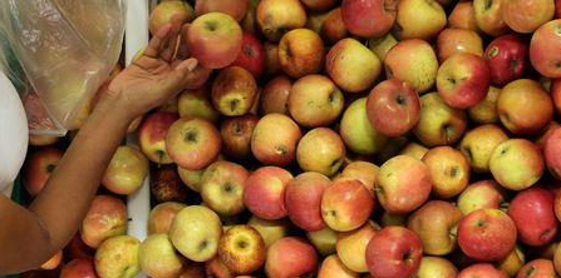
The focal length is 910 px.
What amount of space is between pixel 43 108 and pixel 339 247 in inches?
31.1

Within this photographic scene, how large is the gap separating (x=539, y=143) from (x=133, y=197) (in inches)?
38.7

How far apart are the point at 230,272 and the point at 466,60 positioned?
2.38ft

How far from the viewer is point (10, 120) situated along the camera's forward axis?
1.88 m

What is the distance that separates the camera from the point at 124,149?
2232 mm

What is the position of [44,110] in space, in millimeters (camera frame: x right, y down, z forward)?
(-576, -69, 2197)

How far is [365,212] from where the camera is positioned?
202cm

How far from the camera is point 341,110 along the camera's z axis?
7.28 feet

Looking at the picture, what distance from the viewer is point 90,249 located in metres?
2.31

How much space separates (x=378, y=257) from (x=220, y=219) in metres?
0.44

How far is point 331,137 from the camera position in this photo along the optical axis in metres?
2.14

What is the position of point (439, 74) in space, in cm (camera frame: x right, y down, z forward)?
(36, -15, 209)

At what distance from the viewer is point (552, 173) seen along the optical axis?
2056 millimetres

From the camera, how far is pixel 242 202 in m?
2.17

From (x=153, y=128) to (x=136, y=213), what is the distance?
0.74ft

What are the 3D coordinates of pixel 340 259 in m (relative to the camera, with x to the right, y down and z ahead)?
(0.14, 0.28, 2.10)

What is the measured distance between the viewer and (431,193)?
2.12m

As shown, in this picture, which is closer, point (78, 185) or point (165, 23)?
point (78, 185)

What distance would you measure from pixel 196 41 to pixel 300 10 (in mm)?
319

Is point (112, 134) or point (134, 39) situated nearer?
point (112, 134)
